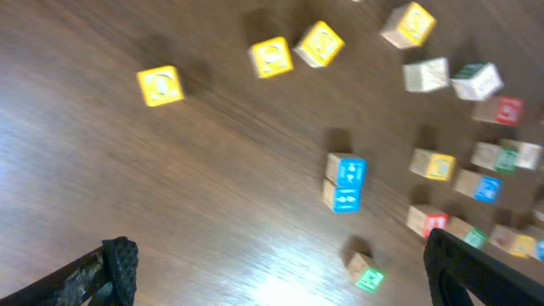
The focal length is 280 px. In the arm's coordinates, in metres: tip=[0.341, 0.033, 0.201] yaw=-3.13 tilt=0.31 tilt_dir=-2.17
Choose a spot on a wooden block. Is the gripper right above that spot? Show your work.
Wooden block: at (269, 52)
Going straight down, the gripper lands at: (236, 145)
Error right in the picture ≈ 0.029 m
Error up in the picture ≈ 0.093 m
Picture right, in the arm's axes = (cos(yaw), sin(yaw)) = (cos(-3.13), sin(-3.13)) = (-1.000, -0.012)
Picture up, in the arm's axes = (-sin(yaw), cos(yaw)) = (0.012, -1.000)
Move = error right × picture right + error up × picture up = 0.029 × (-1.000, -0.012) + 0.093 × (0.012, -1.000) = (-0.028, -0.093) m
Target = tip + move = (0.341, 0.033) + (-0.028, -0.093) = (0.313, -0.060) m
Distance to move = √((-0.028)² + (-0.093)²) = 0.097 m
Lined up (within 0.02 m)? 0.097 ≥ 0.02, so no
